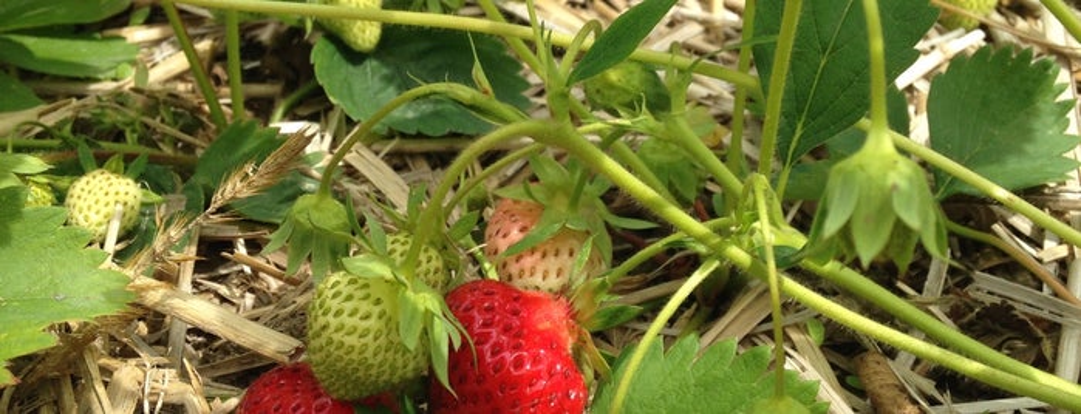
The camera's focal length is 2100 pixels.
40 millimetres of clearance, enough for the unripe green strawberry at pixel [367, 328]? True or false?
Answer:
True
Of the green leaf at pixel [415, 71] and the green stem at pixel [772, 281], which lies nearer to the camera? Use a full sentence.
Answer:
Between the green leaf at pixel [415, 71] and the green stem at pixel [772, 281], the one closer to the camera is the green stem.
need width of the strawberry calyx at pixel [314, 234]
Roughly is fine. Use a full sentence.
Answer:
For the strawberry calyx at pixel [314, 234], the width is 20 millimetres.
Give your best guess for how wide the wheat straw piece at pixel [217, 320] is. Roughly is fine. Use a full sentence.
Answer:
From the image, the width of the wheat straw piece at pixel [217, 320] is estimated at 6 millimetres.
